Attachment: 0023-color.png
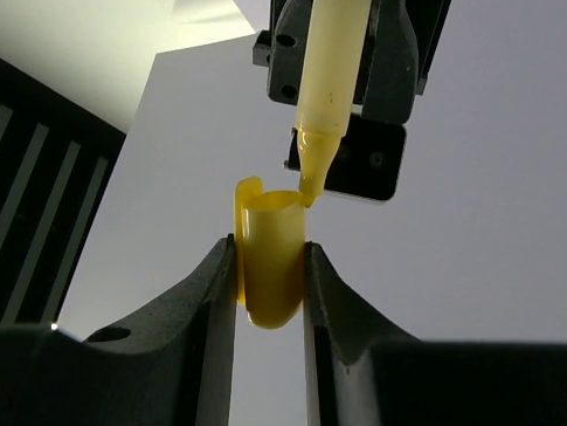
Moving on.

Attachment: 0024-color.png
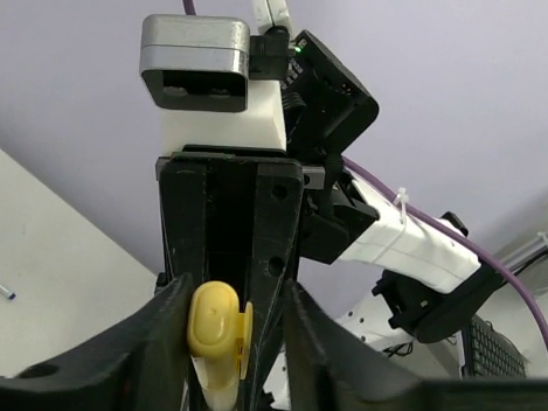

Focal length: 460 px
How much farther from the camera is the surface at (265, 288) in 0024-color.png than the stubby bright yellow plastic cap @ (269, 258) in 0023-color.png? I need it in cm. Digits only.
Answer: 7.8
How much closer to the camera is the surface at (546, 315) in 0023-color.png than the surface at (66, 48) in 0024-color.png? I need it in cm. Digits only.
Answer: 14.0
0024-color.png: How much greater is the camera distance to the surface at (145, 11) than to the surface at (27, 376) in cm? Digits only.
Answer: 61.8
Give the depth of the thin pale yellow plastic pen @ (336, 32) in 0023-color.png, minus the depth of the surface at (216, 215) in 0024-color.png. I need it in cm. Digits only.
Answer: -11.3
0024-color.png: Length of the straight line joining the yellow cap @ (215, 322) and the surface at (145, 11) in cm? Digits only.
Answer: 66.7
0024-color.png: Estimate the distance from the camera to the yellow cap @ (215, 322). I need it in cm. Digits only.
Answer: 12.7
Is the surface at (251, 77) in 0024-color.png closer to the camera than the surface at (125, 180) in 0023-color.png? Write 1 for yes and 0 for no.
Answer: 1
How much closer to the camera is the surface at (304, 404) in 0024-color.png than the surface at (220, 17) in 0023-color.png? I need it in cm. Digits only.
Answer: 97.7
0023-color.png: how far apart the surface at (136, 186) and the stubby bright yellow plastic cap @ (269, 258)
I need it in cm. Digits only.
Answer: 92.2
